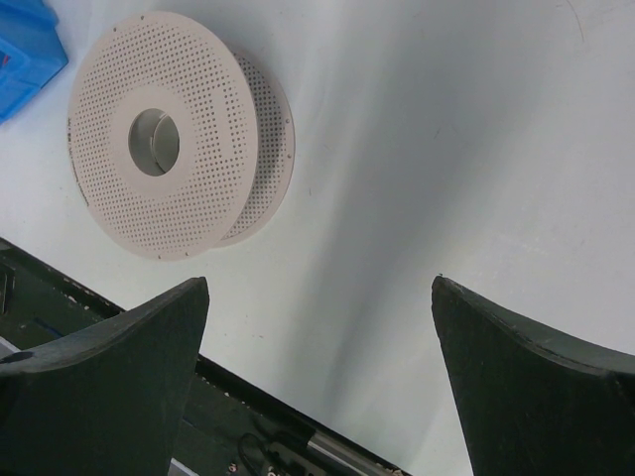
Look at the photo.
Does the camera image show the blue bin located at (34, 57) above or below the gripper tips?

Above.

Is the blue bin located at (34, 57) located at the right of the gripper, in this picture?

No.

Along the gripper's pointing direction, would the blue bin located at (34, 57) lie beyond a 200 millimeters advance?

Yes.

